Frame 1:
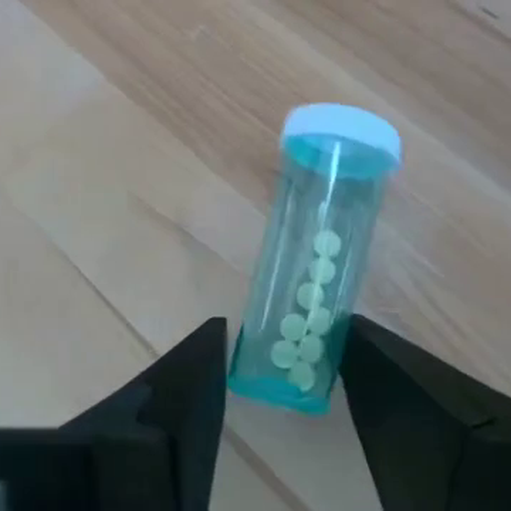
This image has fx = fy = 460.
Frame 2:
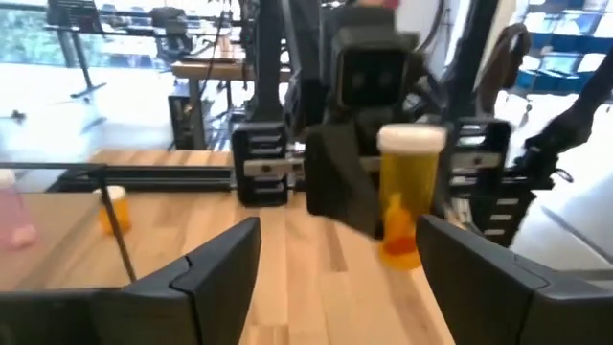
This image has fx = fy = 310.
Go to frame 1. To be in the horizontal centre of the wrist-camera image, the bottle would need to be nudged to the left.
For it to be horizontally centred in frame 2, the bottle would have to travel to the right.
